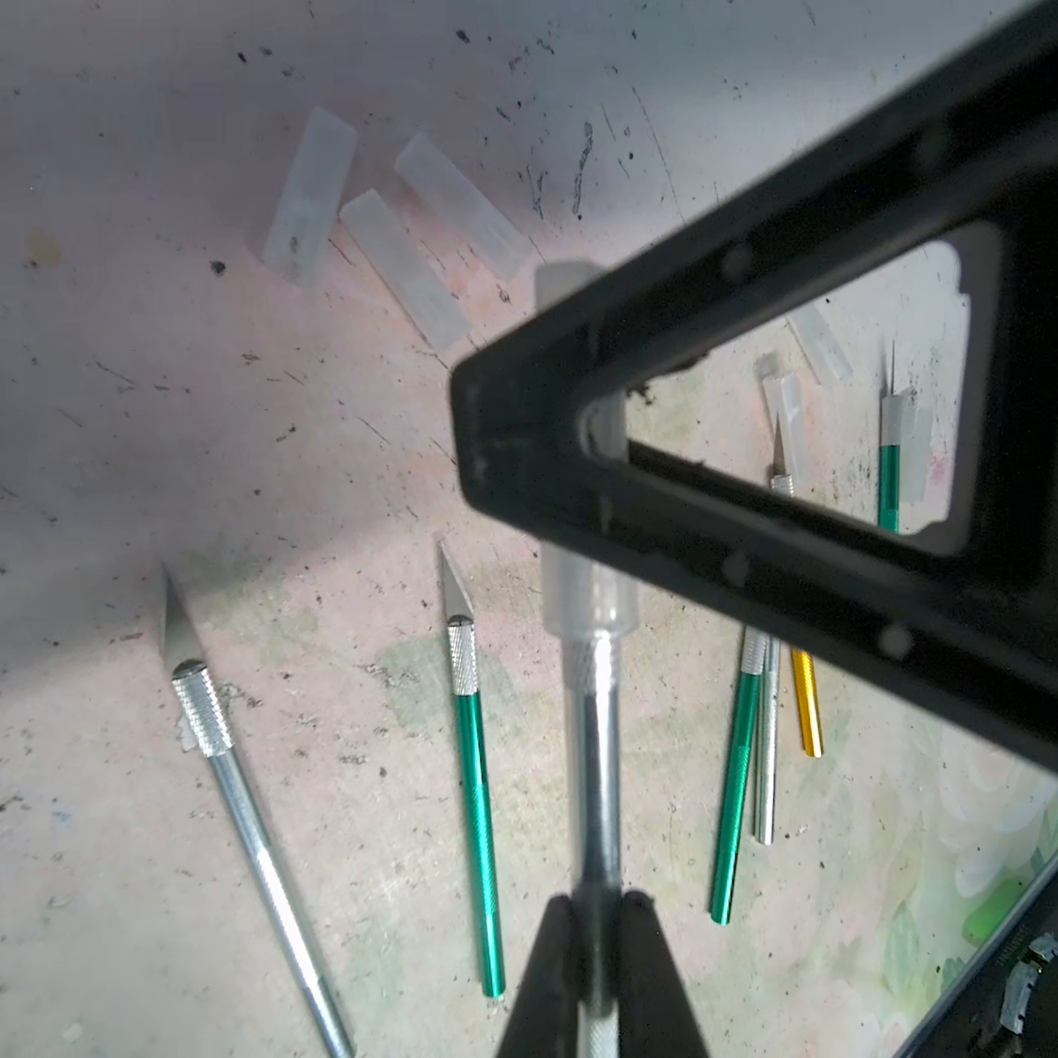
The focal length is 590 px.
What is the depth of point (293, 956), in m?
0.162
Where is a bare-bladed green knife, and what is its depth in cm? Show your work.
Location: (460, 619)
Opposite edges: (454, 567), (497, 997)
Apparent size = sqrt((497 - 454)^2 + (997 - 567)^2) = 432 px
True size: about 12.8 cm
Depth = focal length * true size / apparent size = 590 * 12.8 / 432 = 17.5 cm
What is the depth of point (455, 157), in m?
0.167
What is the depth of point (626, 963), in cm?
7.7
